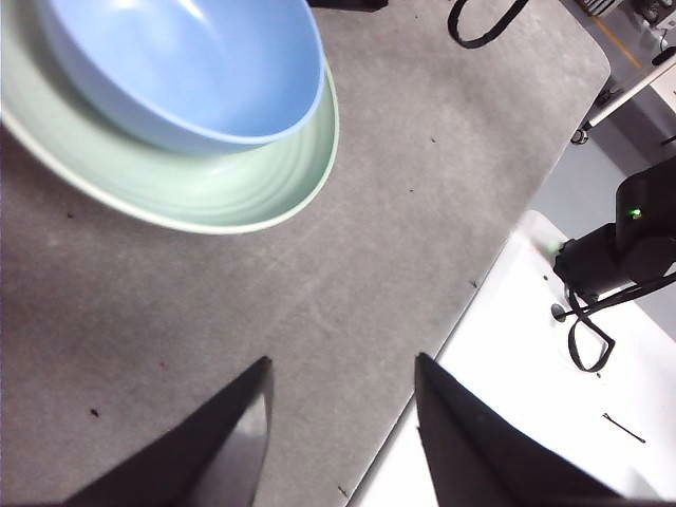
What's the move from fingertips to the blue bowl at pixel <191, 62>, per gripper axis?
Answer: left 10.1 cm, up 7.8 cm, forward 23.0 cm
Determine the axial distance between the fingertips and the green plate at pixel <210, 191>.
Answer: 21.3 cm
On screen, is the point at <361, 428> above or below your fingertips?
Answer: below
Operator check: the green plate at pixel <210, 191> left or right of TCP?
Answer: left
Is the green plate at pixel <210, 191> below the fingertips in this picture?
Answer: no
